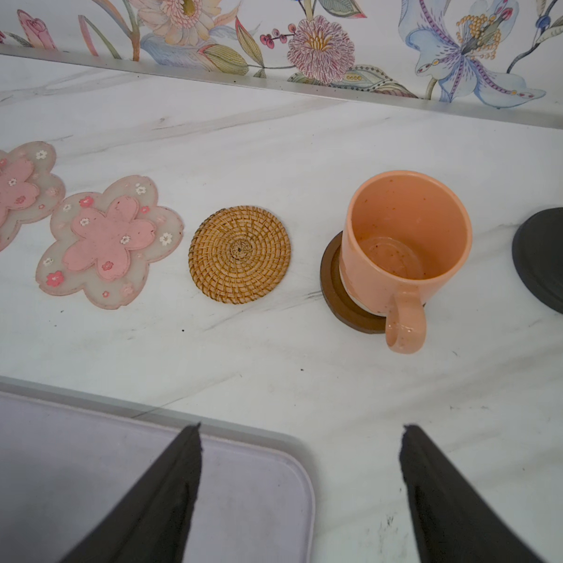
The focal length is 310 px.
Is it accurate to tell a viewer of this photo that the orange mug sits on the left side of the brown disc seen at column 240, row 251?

no

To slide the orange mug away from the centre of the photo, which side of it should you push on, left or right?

left

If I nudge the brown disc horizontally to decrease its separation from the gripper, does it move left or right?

right

